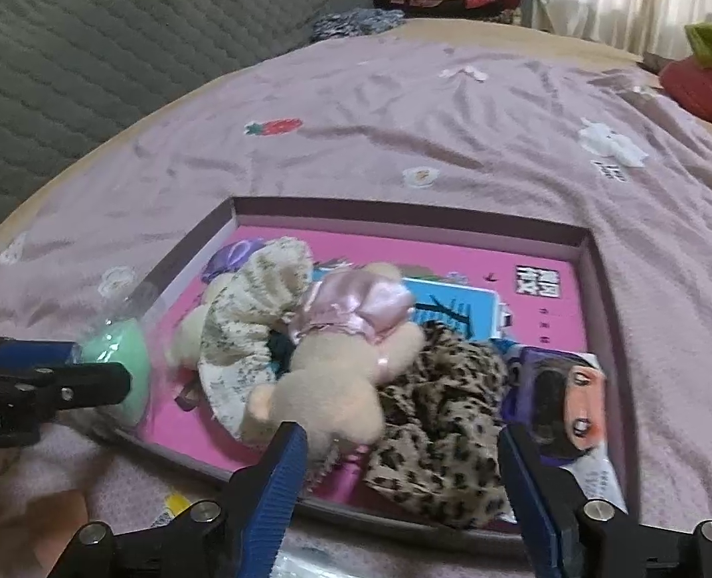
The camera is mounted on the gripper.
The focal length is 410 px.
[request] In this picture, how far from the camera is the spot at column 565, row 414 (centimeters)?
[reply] Depth: 15.4 cm.
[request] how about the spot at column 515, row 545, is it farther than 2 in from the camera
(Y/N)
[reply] Y
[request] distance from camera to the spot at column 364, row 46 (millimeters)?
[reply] Roughly 822 mm.
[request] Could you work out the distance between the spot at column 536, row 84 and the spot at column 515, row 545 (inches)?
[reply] About 27.7 in, straight-line.
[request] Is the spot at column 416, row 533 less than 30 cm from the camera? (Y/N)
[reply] Y
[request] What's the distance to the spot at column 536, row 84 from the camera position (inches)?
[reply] That's 23.6 in.
